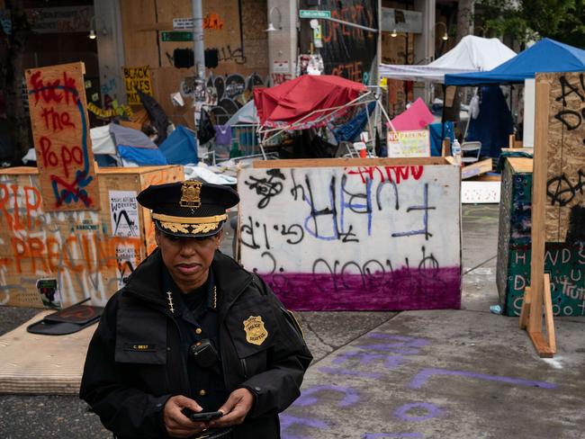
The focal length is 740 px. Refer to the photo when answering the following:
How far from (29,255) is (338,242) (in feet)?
9.55

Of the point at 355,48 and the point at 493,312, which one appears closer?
the point at 493,312

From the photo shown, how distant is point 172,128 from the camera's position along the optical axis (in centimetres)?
1908

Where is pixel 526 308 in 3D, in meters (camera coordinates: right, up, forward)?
(1.95, -0.74, 6.19)

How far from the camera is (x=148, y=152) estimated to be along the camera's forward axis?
13938mm

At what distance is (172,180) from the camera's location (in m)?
7.02

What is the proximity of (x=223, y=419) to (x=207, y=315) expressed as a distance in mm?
366

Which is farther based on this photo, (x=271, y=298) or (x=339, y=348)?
(x=339, y=348)

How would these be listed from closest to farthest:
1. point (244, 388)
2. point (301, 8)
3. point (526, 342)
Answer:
point (244, 388) < point (526, 342) < point (301, 8)

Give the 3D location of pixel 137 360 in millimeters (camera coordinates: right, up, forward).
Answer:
(-502, -455, 2396)

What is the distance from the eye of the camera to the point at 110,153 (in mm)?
13391

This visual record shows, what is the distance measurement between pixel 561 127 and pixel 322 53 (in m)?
14.7

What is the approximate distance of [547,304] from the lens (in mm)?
5777

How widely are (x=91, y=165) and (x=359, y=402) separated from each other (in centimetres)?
322

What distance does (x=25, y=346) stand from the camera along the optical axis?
5.74m

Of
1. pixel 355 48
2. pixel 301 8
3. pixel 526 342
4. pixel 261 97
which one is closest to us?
pixel 526 342

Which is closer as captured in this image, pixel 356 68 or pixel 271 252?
pixel 271 252

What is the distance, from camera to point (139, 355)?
2.40m

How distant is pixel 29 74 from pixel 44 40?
17459 mm

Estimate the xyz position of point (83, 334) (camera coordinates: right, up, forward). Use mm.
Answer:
(-1688, -926, 5984)

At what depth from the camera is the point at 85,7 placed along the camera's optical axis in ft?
72.0

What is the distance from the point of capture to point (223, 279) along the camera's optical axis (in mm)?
2580

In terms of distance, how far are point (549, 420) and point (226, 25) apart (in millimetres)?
16468
